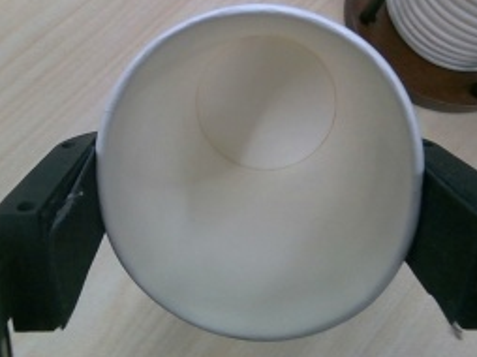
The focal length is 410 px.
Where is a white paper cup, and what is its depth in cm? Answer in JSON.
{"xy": [260, 139], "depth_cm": 12.2}
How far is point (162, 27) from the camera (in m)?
0.219
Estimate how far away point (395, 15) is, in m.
0.202
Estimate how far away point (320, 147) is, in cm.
11.8
